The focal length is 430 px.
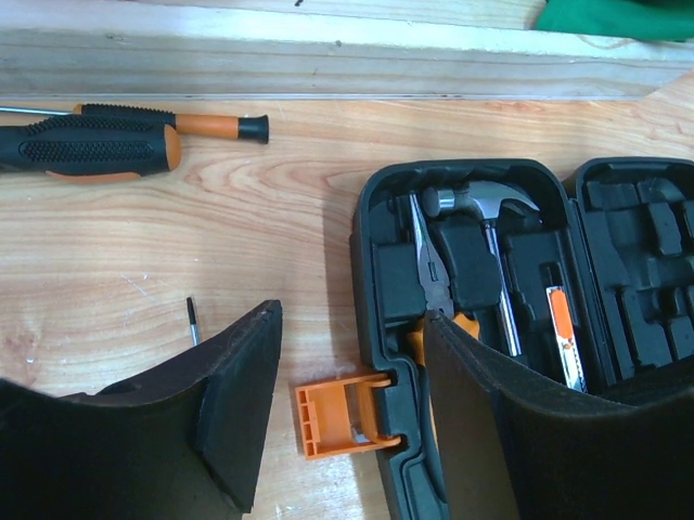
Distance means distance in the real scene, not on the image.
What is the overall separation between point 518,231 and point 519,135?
0.088m

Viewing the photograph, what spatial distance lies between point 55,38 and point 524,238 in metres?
0.252

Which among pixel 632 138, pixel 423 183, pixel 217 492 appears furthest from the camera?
pixel 632 138

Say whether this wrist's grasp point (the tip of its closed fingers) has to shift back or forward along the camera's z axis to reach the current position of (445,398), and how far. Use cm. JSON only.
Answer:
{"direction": "back", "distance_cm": 3.6}

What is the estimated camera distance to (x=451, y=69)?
0.836 ft

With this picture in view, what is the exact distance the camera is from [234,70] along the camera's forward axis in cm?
21.6

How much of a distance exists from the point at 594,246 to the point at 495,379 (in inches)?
9.68

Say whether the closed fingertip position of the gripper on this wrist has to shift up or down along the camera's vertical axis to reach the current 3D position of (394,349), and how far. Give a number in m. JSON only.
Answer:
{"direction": "down", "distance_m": 0.025}

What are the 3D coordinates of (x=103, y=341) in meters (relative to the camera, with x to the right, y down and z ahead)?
(-0.118, 0.037, 0.197)

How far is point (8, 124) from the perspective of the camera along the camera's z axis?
7.92 inches

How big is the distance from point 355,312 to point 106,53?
6.65 inches

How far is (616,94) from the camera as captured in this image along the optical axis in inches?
13.30

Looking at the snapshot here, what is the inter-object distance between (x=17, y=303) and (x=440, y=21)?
0.306 metres

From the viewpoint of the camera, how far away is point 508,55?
0.821ft

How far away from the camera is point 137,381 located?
0.078m

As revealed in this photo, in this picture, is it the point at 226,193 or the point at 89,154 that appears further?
the point at 226,193

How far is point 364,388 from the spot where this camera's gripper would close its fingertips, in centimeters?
8.0

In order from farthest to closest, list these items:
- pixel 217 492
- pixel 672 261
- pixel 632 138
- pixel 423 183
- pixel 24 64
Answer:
pixel 632 138
pixel 672 261
pixel 423 183
pixel 24 64
pixel 217 492

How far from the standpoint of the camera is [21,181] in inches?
7.84

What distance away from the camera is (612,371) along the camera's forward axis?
0.252 meters

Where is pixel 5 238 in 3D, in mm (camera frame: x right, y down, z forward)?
(-160, -11, 193)

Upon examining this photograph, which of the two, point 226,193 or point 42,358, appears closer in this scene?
point 42,358

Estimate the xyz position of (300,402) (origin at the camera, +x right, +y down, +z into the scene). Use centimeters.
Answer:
(-2.7, 7.1, 21.5)

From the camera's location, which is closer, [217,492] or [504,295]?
[217,492]

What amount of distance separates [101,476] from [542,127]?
0.341 m

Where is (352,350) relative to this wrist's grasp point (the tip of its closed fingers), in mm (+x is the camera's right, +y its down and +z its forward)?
(0, 30, 86)

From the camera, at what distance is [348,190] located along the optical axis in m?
0.254
